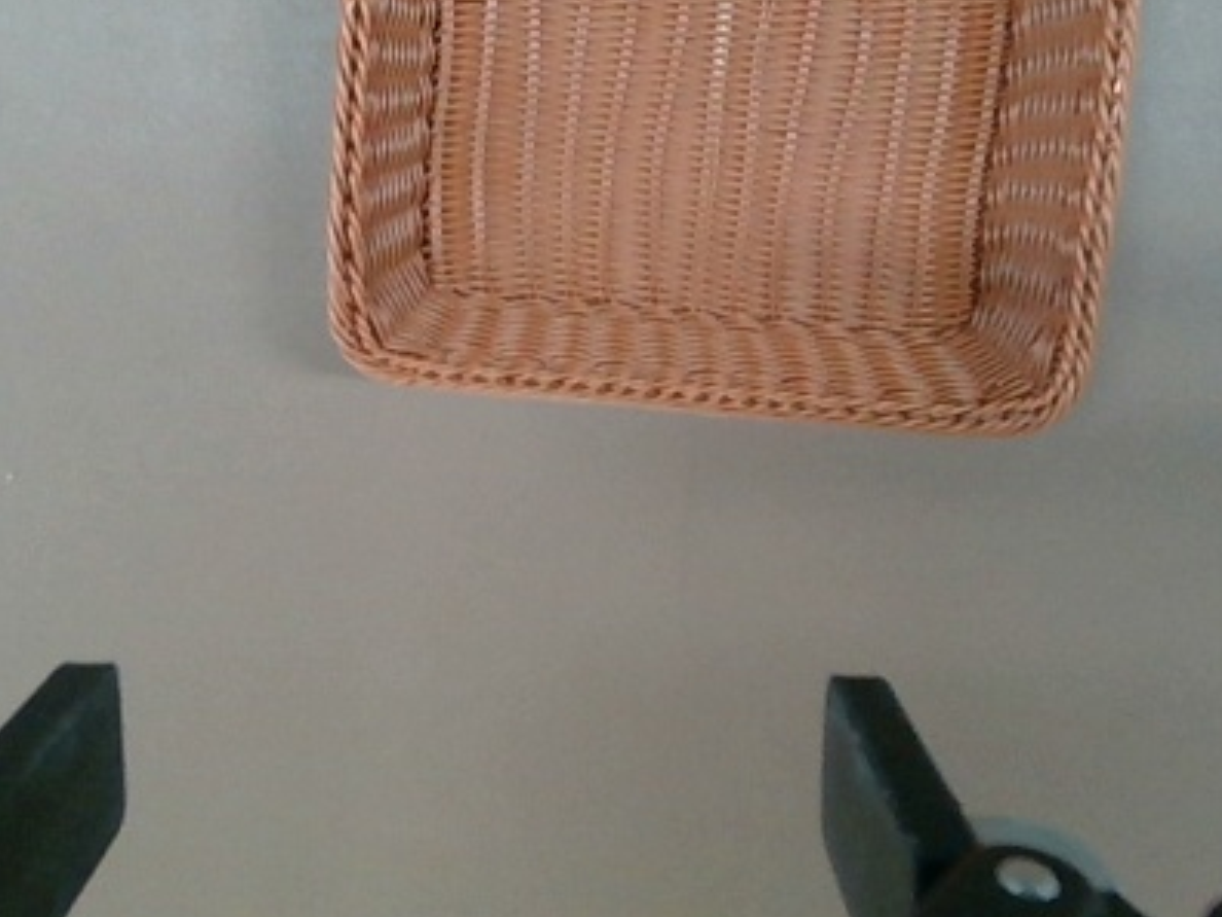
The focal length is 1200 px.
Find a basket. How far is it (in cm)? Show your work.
Location: (714, 128)
Opposite edges: (341, 94), (1119, 164)
Span in the image = sqrt((1119 - 341)**2 + (164 - 94)**2) = 781 px
True span ~ 34.3 cm
Depth = focal length * true span / span in the image = 1200 * 34.3 / 781 = 52.7 cm
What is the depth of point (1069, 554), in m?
0.615
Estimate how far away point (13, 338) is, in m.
0.601
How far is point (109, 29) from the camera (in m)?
0.580
